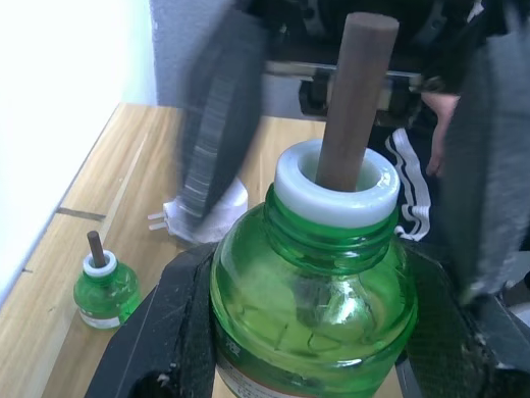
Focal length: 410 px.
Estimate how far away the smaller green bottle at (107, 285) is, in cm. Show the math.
Physical size ≈ 4.4 cm
Edge pixels: (82, 317), (125, 265)
Size in pixels = √((125 - 82)² + (317 - 265)²) = 67 px
Distance = focal length × physical size / size in pixels = 410 × 4.4 / 67 = 26.9 cm
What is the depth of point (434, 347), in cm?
7.3
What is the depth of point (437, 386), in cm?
7.2
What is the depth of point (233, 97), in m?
0.089
